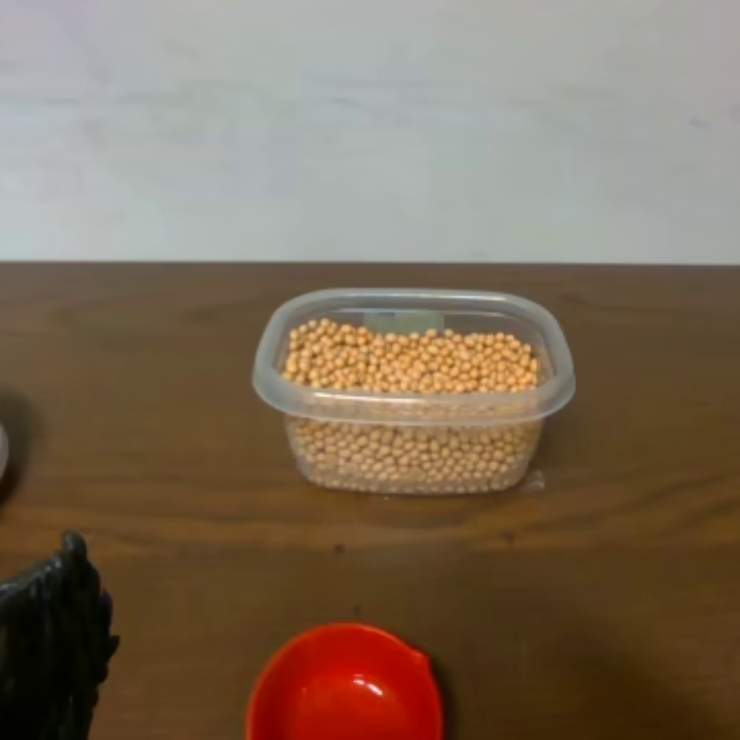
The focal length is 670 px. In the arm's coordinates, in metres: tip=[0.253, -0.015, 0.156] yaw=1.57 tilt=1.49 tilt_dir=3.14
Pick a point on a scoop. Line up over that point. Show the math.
Scoop: at (348, 687)
Spot straight below the gripper: below the picture
Error right in the picture ≈ -0.025 m
Error up in the picture ≈ 0.088 m
Picture right, in the arm's axes = (cos(yaw), sin(yaw)) = (cos(1.57), sin(1.57)) = (0.001, 1.000)
Picture up, in the arm's axes = (-sin(yaw), cos(yaw)) = (-1.000, 0.001)
Move = error right × picture right + error up × picture up = -0.025 × (0.001, 1.000) + 0.088 × (-1.000, 0.001) = (-0.088, -0.025) m
New position = tip + move = (0.253, -0.015) + (-0.088, -0.025) = (0.165, -0.040) m
Length of the move = √((-0.088)² + (-0.025)²) = 0.091 m
Lined up before moving (within 0.02 m)? 0.091 ≥ 0.02, so no
